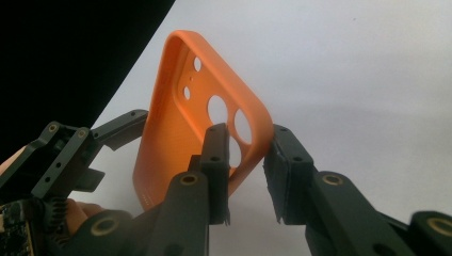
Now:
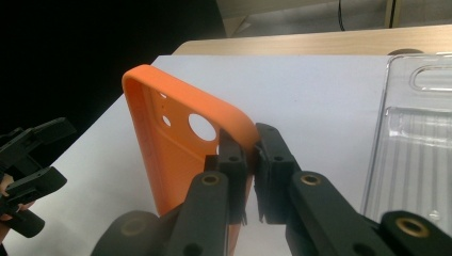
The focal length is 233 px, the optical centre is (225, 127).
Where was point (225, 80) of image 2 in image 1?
[258, 10]
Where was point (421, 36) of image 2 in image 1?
out of view
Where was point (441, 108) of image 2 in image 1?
out of view
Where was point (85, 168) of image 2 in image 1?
hidden
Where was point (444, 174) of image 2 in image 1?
out of view
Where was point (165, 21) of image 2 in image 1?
out of view
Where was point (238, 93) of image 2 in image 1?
[276, 23]
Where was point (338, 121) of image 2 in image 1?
[424, 33]
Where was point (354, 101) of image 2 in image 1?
[451, 1]
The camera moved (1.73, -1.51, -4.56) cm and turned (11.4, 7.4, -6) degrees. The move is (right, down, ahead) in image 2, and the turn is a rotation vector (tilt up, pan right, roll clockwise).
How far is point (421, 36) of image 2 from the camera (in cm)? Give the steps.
In image 1: out of view, so can't triangulate
Estimated depth ≈ 35.8 cm
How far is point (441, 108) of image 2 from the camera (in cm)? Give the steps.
In image 1: out of view, so can't triangulate
Estimated depth ≈ 24.9 cm
